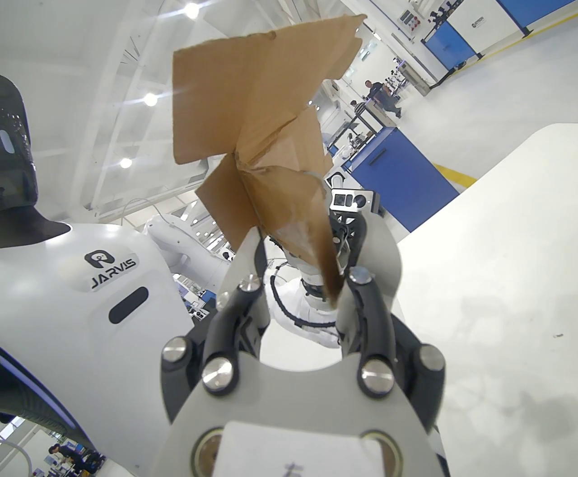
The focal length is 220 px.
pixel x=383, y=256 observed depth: 95mm
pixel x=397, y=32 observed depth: 4610mm
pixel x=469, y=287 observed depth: 432mm
